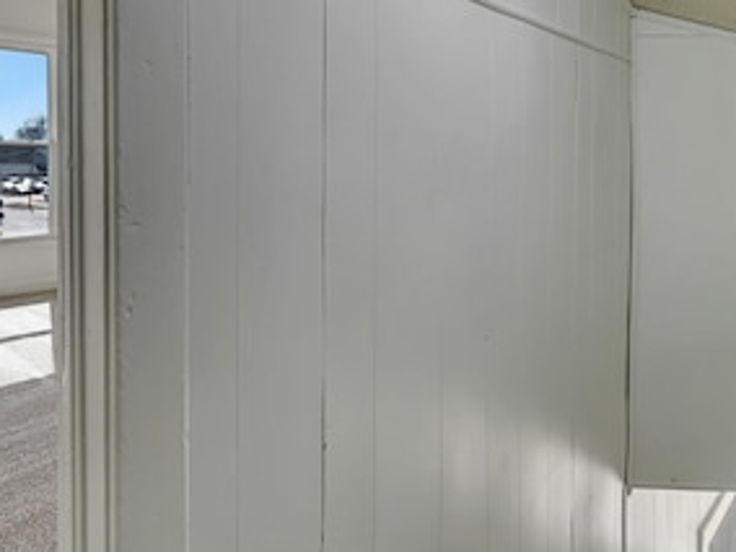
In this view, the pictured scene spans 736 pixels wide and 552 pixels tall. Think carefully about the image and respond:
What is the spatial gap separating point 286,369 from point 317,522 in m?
0.30

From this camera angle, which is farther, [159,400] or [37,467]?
[37,467]

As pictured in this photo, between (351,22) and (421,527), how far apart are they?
3.48 feet

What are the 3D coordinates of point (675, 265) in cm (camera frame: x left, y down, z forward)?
(-111, -5, 277)

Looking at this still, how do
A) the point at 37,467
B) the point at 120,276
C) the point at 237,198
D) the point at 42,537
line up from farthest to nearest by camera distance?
the point at 37,467 → the point at 42,537 → the point at 237,198 → the point at 120,276

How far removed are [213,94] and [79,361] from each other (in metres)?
0.44

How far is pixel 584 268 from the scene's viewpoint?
2379mm

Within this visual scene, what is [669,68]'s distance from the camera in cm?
264

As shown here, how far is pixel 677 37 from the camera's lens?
2.62 metres

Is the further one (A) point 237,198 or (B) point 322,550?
(B) point 322,550

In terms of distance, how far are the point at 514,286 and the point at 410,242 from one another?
534 mm

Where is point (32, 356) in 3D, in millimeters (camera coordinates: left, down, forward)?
(1951, 462, 3843)

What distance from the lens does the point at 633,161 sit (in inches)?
107

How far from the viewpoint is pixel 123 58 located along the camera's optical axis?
87cm

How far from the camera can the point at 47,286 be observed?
533cm

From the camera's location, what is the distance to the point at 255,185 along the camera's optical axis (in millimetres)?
1101

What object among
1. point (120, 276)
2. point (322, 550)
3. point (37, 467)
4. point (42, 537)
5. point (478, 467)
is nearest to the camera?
point (120, 276)

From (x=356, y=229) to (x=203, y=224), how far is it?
39 centimetres

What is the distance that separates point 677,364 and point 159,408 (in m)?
2.35

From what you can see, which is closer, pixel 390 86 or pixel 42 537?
pixel 390 86

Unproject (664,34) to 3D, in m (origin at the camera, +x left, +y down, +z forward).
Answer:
(-1.05, -0.88, 2.62)

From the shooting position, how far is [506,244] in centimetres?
188

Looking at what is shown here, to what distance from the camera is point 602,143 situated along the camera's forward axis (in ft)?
8.02
